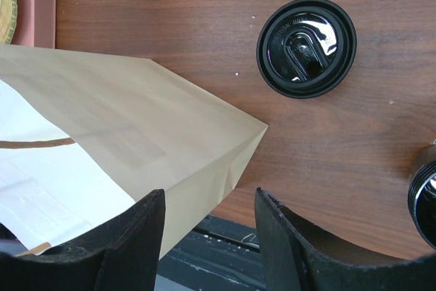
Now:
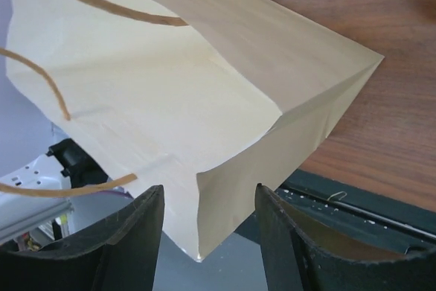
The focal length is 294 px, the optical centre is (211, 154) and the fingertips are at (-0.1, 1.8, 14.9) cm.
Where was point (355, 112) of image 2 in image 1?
[253, 168]
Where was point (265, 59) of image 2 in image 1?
[140, 161]
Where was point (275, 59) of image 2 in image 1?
[151, 158]
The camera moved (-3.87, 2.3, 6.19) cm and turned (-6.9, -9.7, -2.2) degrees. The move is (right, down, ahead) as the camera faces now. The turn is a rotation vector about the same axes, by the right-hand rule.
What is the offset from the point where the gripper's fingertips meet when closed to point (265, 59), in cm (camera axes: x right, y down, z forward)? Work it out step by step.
Same point in image 1: (140, 161)
Lens distortion: small
Corrected for the turn = (140, 161) rotated by (6.9, 9.7, 2.2) degrees = (191, 124)
Disparity in x = 191 − 265 = -74 px
Pixels from centre = 191 − 211 = -20 px
Depth = (focal length × move right − pixels from centre × move ahead) / disparity = (294 × (-3.87) − (-20) × 6.19) / (-74) = (-1137.78 − (-123.8)) / (-74) = -1013.98 / (-74) = 13.7 cm
Right of the camera = (x − centre x) × depth / focal length = (265 − 211) × 13.7 / 294 = 2.5 cm
Down from the camera = (y − centre y) × depth / focal length = (59 − 154) × 13.7 / 294 = -4.4 cm
From the fingertips = (right, down, depth) − fingertips = (2.5, -4.4, 13.7) − (-0.1, 1.8, 14.9) = (2.6, -6.2, -1.2) cm
Between the fingers? no
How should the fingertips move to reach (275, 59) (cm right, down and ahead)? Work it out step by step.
Same point in image 1: (151, 158)
Lens distortion: small
Corrected for the turn = (151, 158) rotated by (6.9, 9.7, 2.2) degrees = (202, 121)
Disparity in x = 202 − 275 = -73 px
Pixels from centre = 202 − 211 = -9 px
Depth = (focal length × move right − pixels from centre × move ahead) / disparity = (294 × (-3.87) − (-9) × 6.19) / (-73) = (-1137.78 − (-55.71)) / (-73) = -1082.07 / (-73) = 14.8 cm
Right of the camera = (x − centre x) × depth / focal length = (275 − 211) × 14.8 / 294 = 3.2 cm
Down from the camera = (y − centre y) × depth / focal length = (59 − 154) × 14.8 / 294 = -4.8 cm
From the fingertips = (right, down, depth) − fingertips = (3.2, -4.8, 14.8) − (-0.1, 1.8, 14.9) = (3.3, -6.6, -0.1) cm
Between the fingers? no
